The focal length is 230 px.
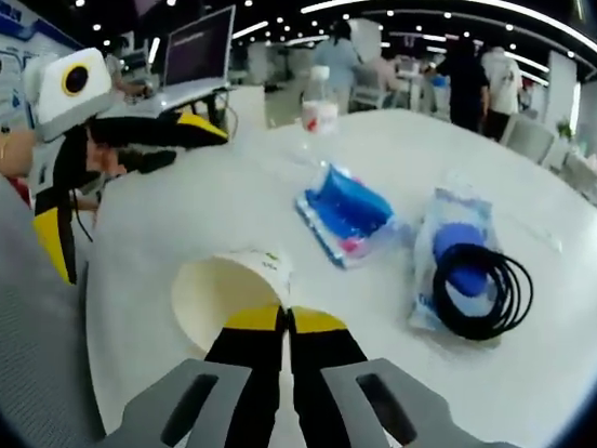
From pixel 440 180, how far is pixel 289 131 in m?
0.400

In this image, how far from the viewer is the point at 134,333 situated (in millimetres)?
151

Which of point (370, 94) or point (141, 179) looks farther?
point (370, 94)

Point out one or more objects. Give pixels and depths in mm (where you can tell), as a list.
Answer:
- black cable coil (483, 285)
- laptop (199, 52): 485 mm
- blue packet (346, 215): 263 mm
- bottle (318, 102): 327 mm
- round white table (195, 199): 324 mm
- white paper cup (216, 295): 127 mm

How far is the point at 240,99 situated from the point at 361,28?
355.7 cm

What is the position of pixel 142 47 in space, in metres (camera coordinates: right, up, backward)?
(-2.741, 3.084, -2.404)

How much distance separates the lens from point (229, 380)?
0.051 metres

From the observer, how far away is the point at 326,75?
309 millimetres

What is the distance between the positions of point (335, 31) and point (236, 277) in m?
3.014

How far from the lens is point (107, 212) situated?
299 mm

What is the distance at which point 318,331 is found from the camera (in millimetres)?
85

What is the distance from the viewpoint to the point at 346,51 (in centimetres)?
208.8

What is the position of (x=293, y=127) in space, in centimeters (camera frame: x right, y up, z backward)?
(-1.2, 27.5, -61.1)

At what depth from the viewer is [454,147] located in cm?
50.5

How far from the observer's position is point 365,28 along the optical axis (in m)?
3.117

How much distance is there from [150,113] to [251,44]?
5.300 m

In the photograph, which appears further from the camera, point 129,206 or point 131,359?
point 129,206

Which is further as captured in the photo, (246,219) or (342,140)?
(342,140)
